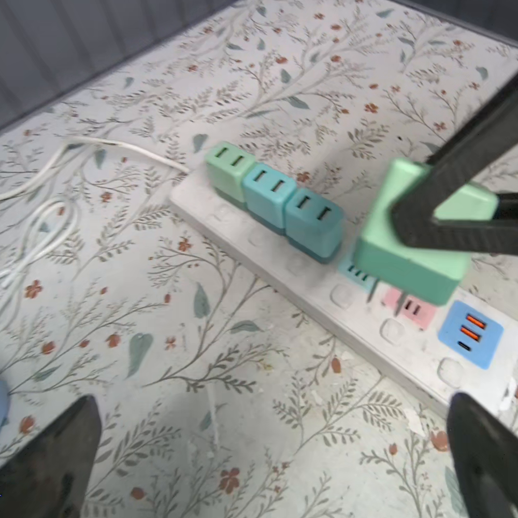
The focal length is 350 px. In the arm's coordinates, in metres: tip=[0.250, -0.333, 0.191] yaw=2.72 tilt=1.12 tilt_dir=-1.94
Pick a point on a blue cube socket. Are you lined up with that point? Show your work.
Blue cube socket: pixel (270, 187)
Spot straight below the gripper: (294, 467)
Gap right in the picture: about -0.008 m
Gap up in the picture: about 0.161 m
Picture right, in the arm's axes = (cos(yaw), sin(yaw)) = (cos(2.72), sin(2.72)) = (-0.912, 0.409)
Picture up, in the arm's axes = (-sin(yaw), cos(yaw)) = (-0.409, -0.912)
Move = gap right * picture right + gap up * picture up = -0.008 * (-0.912, 0.409) + 0.161 * (-0.409, -0.912) = (-0.059, -0.150) m
Goal = tip + move = (0.250, -0.333) + (-0.059, -0.150) = (0.191, -0.483) m
Length of the move = sqrt((-0.059)^2 + (-0.150)^2) = 0.161 m
Lined up (within 0.02 m)? 0.161 >= 0.02, so no
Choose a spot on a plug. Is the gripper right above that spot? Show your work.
Plug: pixel (228, 161)
Spot straight below the gripper: (294, 467)
Gap right in the picture: about -0.042 m
Gap up in the picture: about 0.189 m
Picture right, in the arm's axes = (cos(yaw), sin(yaw)) = (cos(2.72), sin(2.72)) = (-0.912, 0.409)
Picture up, in the arm's axes = (-sin(yaw), cos(yaw)) = (-0.409, -0.912)
Move = gap right * picture right + gap up * picture up = -0.042 * (-0.912, 0.409) + 0.189 * (-0.409, -0.912) = (-0.039, -0.190) m
Goal = tip + move = (0.250, -0.333) + (-0.039, -0.190) = (0.211, -0.523) m
Length of the move = sqrt((-0.039)^2 + (-0.190)^2) = 0.194 m
Lined up (within 0.02 m)? 0.194 >= 0.02, so no
